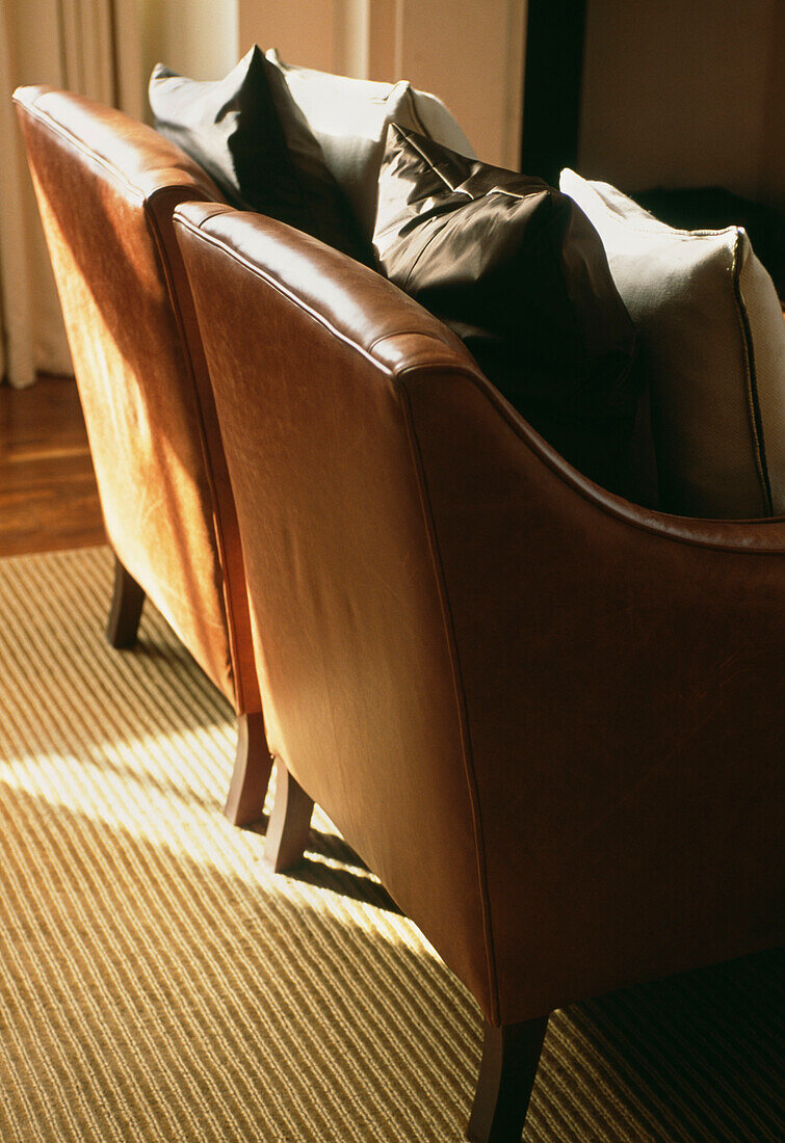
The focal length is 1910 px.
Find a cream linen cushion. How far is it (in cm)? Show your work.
Location: (363, 126)
Endpoints: (266, 57), (473, 156)
Span in pixels = √((473 − 266)² + (156 − 57)²) = 229 px
True span ≈ 27.6 cm
Depth = focal length × true span / span in pixels = 1910 × 27.6 / 229 = 230.2 cm
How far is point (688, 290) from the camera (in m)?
1.799
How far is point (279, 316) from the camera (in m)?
1.764
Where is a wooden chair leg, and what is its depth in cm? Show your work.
Location: (249, 772)
Endpoints: (241, 825), (255, 711)
Span in pixels = √((255 − 241)² + (825 − 711)²) = 115 px
True span ≈ 14.3 cm
Depth = focal length × true span / span in pixels = 1910 × 14.3 / 115 = 237.5 cm
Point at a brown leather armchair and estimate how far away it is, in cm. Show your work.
Location: (146, 390)
Endpoints: (77, 99), (242, 819)
Span in pixels = √((242 − 77)² + (819 − 99)²) = 739 px
True span ≈ 89.3 cm
Depth = focal length × true span / span in pixels = 1910 × 89.3 / 739 = 230.8 cm
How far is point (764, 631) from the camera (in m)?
1.799
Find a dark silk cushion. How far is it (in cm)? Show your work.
Location: (514, 292)
Endpoints: (390, 127), (624, 483)
Span in pixels = √((624 − 390)² + (483 − 127)²) = 426 px
True span ≈ 39.6 cm
Depth = focal length × true span / span in pixels = 1910 × 39.6 / 426 = 177.5 cm
